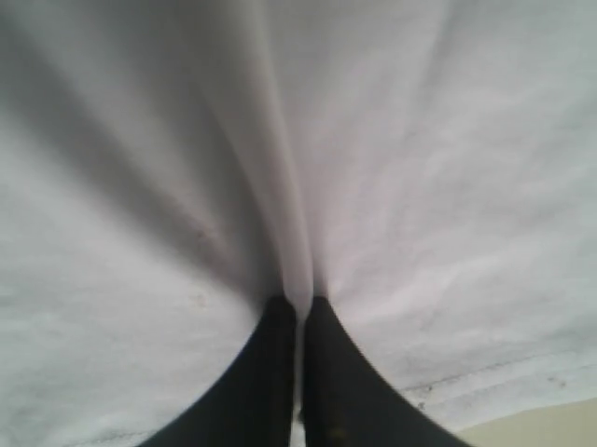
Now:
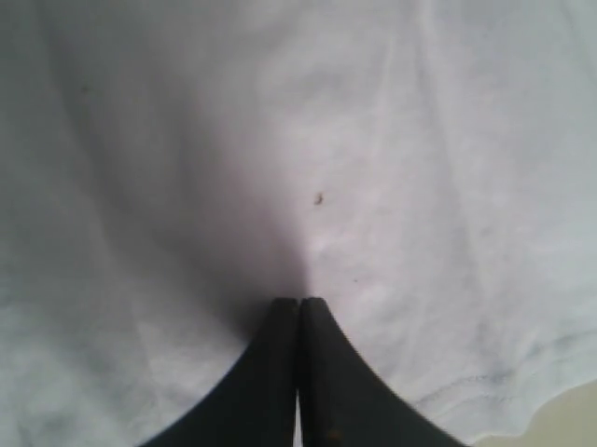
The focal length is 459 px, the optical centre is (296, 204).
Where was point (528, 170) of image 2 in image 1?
out of view
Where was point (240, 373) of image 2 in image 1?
on the gripper
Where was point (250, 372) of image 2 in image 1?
on the gripper
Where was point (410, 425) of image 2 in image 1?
on the gripper
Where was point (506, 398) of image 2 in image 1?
out of view
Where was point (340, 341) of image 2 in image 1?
on the gripper
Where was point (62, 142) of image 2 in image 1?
out of view
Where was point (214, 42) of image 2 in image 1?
out of view
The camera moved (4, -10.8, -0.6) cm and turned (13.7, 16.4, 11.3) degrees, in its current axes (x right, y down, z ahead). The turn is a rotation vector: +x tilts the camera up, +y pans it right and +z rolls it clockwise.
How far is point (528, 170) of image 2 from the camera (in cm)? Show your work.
In image 1: out of view, so can't triangulate
Depth by eye ≈ 16.5 cm
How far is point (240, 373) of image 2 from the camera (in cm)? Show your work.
In image 1: it moves with the camera, so can't triangulate
Depth by eye ≈ 8.1 cm
